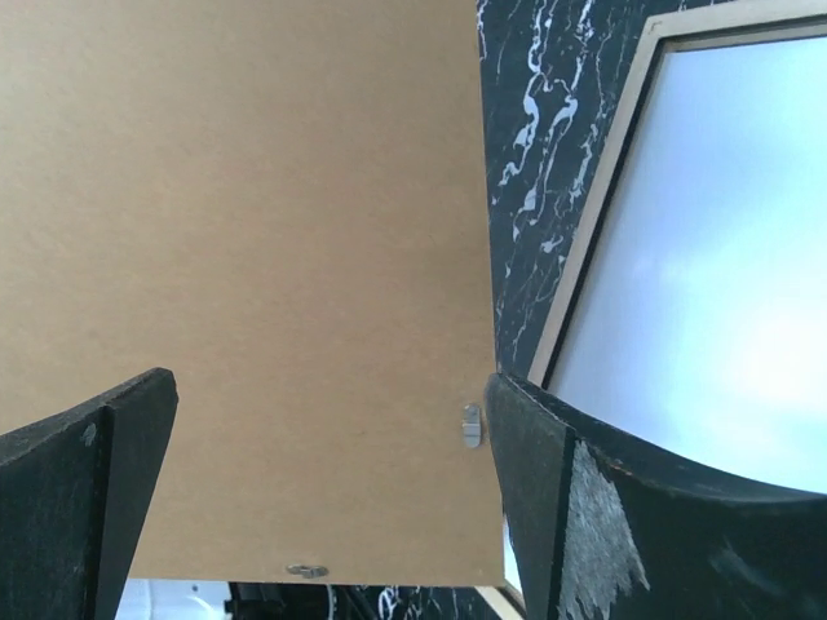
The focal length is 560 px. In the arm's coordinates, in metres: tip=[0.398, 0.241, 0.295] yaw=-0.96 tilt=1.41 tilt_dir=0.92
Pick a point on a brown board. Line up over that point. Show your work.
Brown board: pixel (163, 184)
Spot straight below the gripper: (822, 436)
Gap right in the picture ≈ -0.062 m
Gap up in the picture ≈ 0.086 m
Picture right, in the arm's axes = (cos(yaw), sin(yaw)) = (cos(-0.96), sin(-0.96)) = (0.574, -0.819)
Picture up, in the arm's axes = (-sin(yaw), cos(yaw)) = (0.819, 0.574)
Move = gap right × picture right + gap up × picture up = -0.062 × (0.574, -0.819) + 0.086 × (0.819, 0.574) = (0.035, 0.100) m
Target = tip + move = (0.398, 0.241) + (0.035, 0.100) = (0.433, 0.341) m
Distance to move = √(0.035² + 0.100²) = 0.106 m
Already lined up (within 0.02 m)? 0.106 ≥ 0.02, so no
